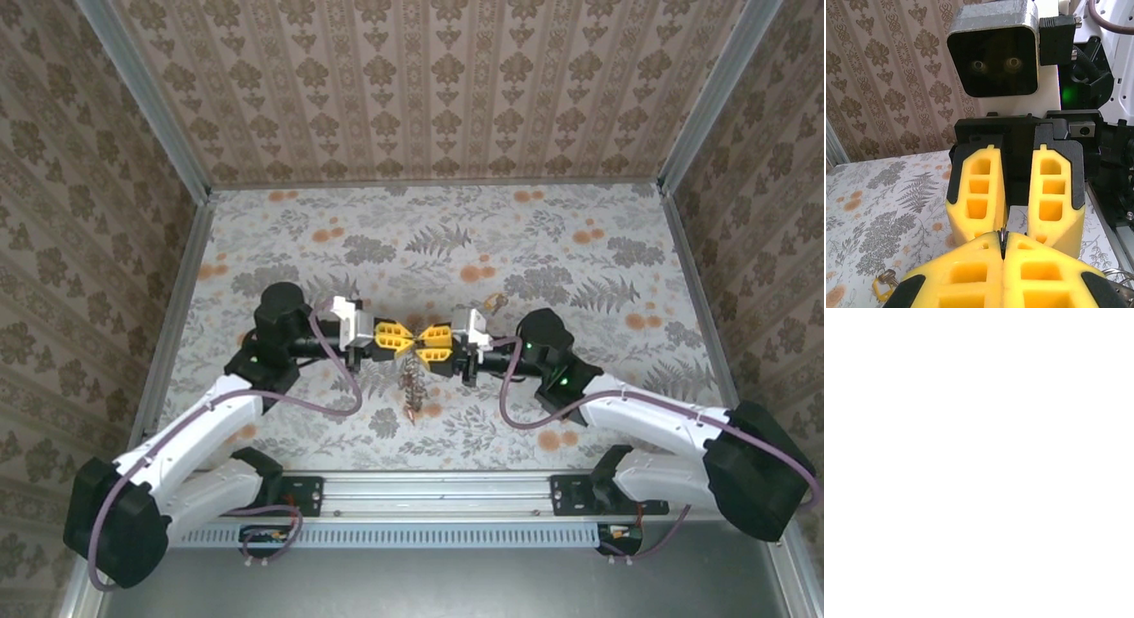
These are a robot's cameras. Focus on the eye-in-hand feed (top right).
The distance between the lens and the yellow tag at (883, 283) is 0.402 m.
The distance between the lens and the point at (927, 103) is 0.753 m.
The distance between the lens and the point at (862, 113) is 0.790 m.
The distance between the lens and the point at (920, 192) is 0.602 m.
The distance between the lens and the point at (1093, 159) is 0.156 m.
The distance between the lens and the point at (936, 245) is 0.449 m.
